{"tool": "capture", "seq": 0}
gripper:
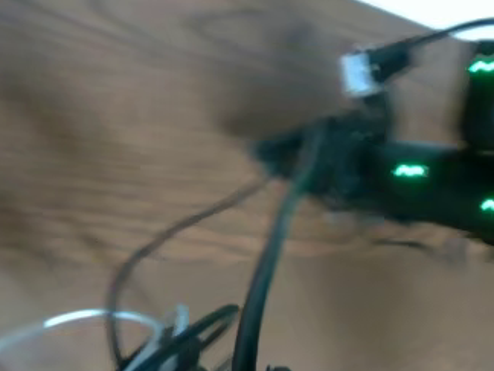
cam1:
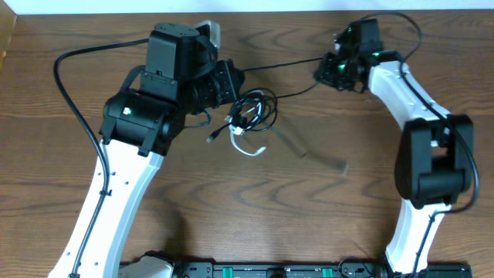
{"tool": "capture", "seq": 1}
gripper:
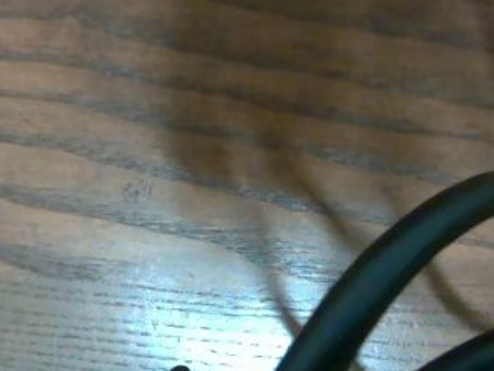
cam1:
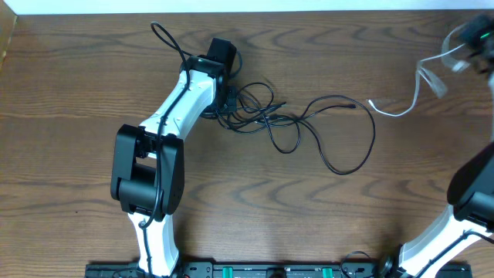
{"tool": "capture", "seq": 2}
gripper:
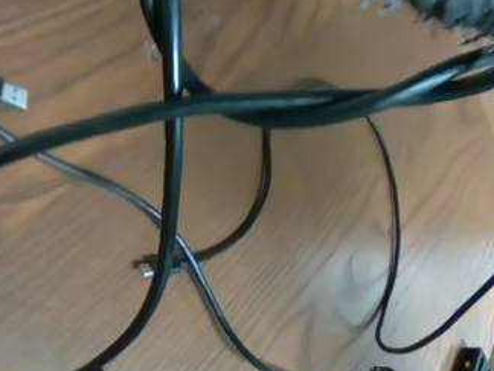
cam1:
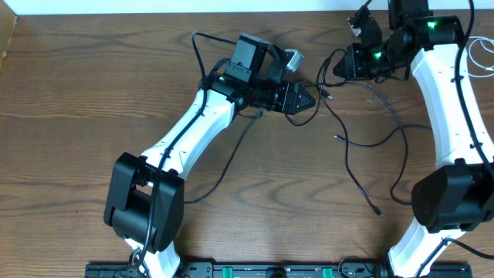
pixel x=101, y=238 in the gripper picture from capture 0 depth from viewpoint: 16.3 inches
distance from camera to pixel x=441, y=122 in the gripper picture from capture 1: 5.0 inches
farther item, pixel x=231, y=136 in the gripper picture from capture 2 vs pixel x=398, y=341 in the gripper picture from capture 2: Pixel x=398, y=341 in the gripper picture from capture 2
